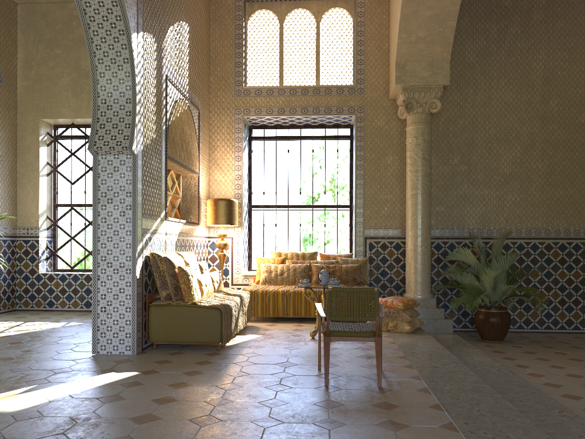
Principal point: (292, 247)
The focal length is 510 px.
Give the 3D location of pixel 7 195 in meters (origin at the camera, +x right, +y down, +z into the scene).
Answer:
(-7.19, -1.32, 12.75)

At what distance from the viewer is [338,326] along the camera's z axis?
21.9ft

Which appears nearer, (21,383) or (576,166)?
(21,383)

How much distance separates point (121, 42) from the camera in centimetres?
760

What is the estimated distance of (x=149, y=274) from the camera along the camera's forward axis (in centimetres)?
852

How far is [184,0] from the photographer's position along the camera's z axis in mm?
10481

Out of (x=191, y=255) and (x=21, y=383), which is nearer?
(x=21, y=383)

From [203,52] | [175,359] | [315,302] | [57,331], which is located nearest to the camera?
[175,359]

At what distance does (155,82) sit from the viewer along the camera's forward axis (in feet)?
28.7

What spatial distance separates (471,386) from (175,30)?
829cm

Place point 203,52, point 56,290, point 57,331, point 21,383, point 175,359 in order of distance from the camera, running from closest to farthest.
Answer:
point 21,383
point 175,359
point 57,331
point 203,52
point 56,290

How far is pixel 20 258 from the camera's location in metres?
13.1

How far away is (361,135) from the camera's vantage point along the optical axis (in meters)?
12.6

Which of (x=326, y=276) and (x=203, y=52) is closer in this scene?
(x=326, y=276)

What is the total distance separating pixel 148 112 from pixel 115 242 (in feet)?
7.40

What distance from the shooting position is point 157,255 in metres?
8.44

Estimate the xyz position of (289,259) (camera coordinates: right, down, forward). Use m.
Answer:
(-0.08, 0.28, 12.37)

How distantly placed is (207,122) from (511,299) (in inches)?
340

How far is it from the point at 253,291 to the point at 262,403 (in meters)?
6.03

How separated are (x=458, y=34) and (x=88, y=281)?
36.6ft

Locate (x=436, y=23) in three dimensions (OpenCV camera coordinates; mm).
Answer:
(3064, -4775, 10787)

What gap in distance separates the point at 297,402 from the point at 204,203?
25.0ft

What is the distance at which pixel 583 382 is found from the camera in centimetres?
781
